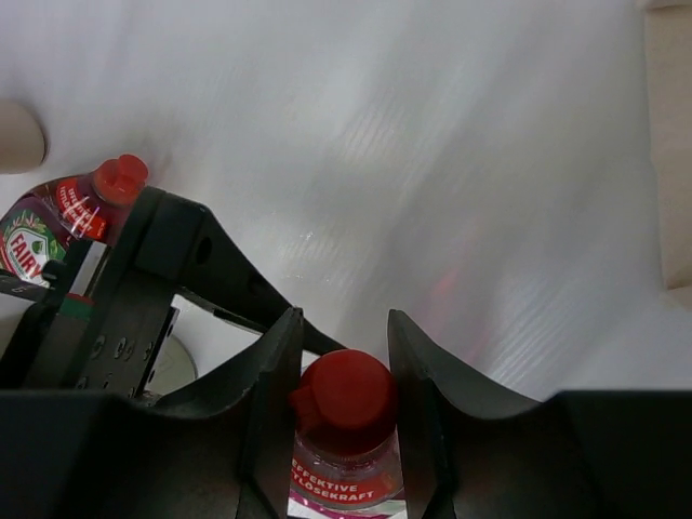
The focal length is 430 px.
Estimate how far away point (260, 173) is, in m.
0.272
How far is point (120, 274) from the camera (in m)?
0.101
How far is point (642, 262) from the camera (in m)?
0.201
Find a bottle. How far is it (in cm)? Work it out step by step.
Pixel: (335, 424)
Opposite edges: (296, 432), (395, 428)
Span in the image = √((395 - 296)² + (432 - 428)²) = 99 px
Physical span ≈ 2.4 cm
Distance = focal length × physical span / span in the image = 430 × 2.4 / 99 = 10.4 cm
